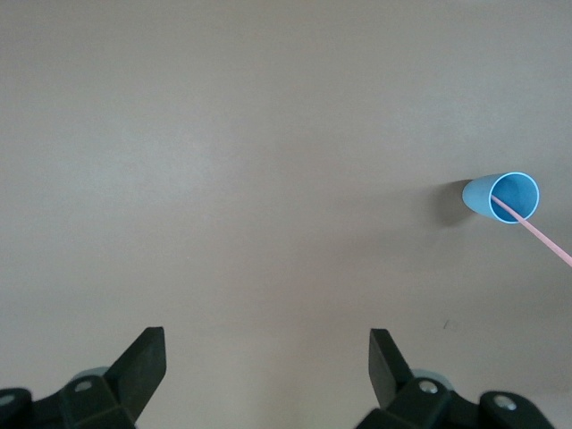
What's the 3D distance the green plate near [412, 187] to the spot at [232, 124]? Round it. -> This image doesn't seem to have a green plate in it.
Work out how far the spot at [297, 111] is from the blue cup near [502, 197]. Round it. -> around 0.38 metres
